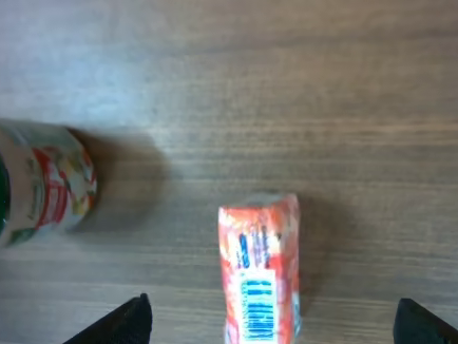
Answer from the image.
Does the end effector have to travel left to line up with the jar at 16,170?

Yes.

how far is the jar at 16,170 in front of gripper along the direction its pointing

2.6 in.

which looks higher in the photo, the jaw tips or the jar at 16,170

The jar at 16,170.

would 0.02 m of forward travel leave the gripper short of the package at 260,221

Yes.

